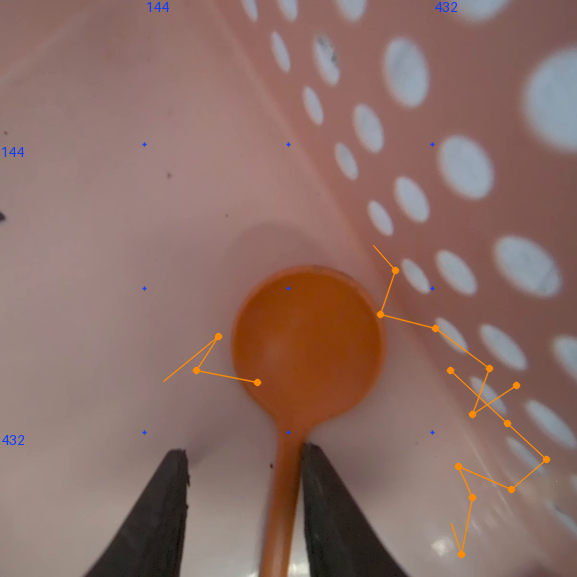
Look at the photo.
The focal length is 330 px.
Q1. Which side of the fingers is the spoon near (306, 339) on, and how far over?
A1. right 0.8 in

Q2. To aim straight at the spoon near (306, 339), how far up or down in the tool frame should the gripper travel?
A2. up 1.2 in

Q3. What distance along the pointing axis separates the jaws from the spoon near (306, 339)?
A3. 0.6 in

